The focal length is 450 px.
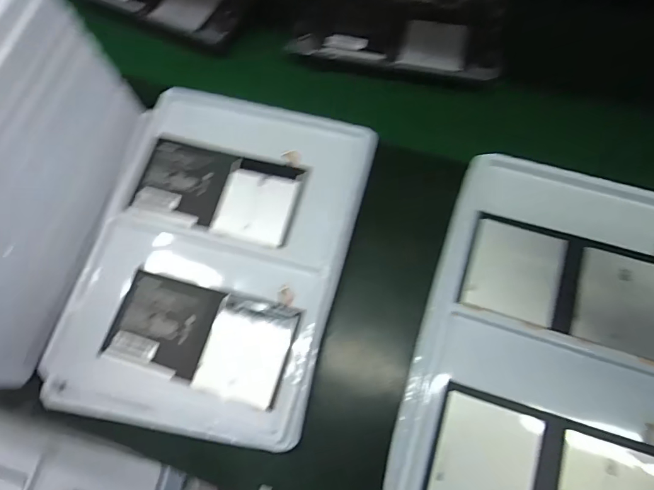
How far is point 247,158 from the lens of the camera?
47.3cm

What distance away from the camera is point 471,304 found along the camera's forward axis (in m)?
0.39

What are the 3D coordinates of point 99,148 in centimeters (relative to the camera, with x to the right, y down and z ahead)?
(-23.6, -10.1, 46.5)

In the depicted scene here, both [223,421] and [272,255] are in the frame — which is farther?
[272,255]

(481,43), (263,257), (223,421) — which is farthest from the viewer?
(481,43)

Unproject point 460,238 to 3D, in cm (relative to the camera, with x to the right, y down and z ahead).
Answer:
(12.5, -0.6, 41.9)

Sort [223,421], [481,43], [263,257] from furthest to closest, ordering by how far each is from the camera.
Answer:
[481,43] > [263,257] > [223,421]

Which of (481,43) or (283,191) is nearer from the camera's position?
(283,191)

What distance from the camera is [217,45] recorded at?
1.811 ft

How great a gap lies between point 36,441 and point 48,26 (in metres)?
0.48

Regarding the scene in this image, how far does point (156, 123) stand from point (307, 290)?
0.25m

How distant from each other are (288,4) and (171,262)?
0.36 metres

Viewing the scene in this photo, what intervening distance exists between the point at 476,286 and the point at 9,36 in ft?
1.41

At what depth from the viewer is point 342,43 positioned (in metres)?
0.54

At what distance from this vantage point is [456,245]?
16.58 inches

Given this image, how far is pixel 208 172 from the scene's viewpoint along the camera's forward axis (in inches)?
18.54

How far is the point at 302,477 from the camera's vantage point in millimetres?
467

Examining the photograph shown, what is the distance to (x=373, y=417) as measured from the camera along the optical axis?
17.12 inches

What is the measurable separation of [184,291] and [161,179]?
125 mm

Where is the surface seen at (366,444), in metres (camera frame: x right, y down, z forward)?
(0.039, 0.196, 0.438)

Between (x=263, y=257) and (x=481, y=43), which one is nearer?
(x=263, y=257)

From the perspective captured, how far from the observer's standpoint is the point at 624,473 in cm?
33.6

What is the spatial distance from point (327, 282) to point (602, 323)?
243mm
